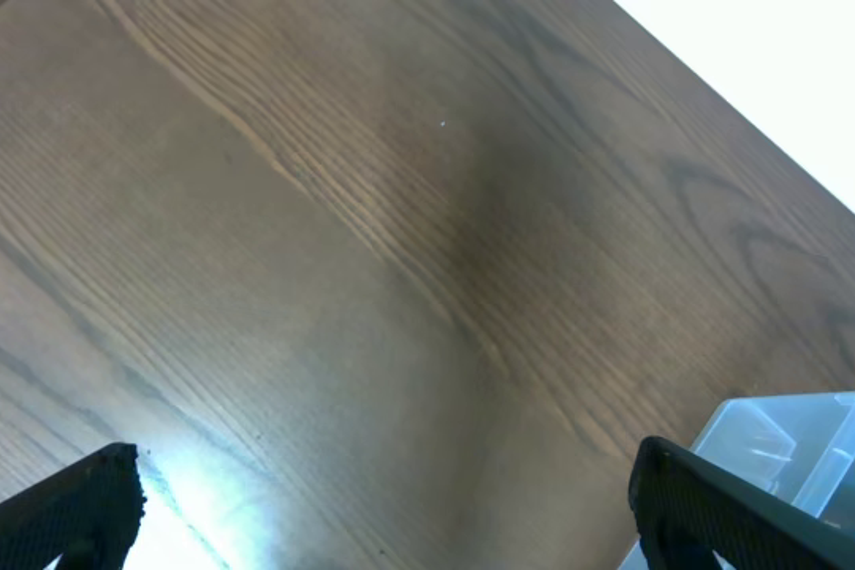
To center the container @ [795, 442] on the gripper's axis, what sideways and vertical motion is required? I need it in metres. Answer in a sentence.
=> It's 0.299 m to the right and 0.187 m down in the gripper's frame.
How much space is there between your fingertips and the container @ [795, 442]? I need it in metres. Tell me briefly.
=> Distance is 0.408 m.
